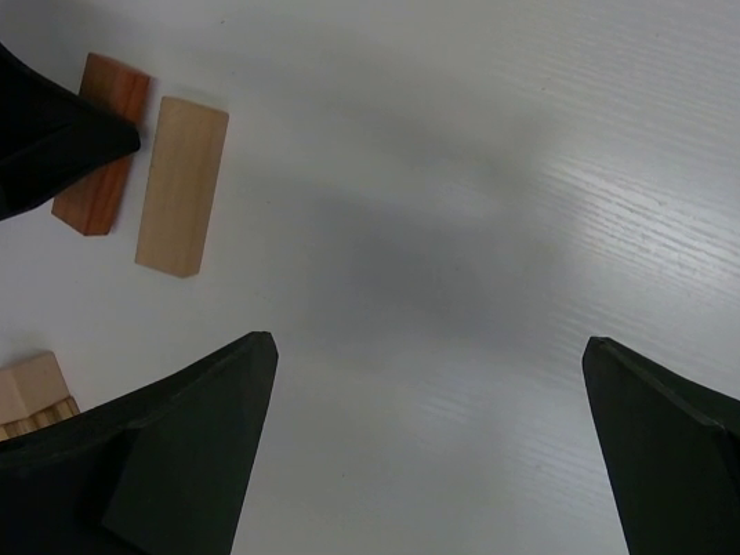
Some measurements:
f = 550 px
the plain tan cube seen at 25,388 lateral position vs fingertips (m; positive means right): -0.22
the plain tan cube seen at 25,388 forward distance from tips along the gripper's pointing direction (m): 0.07
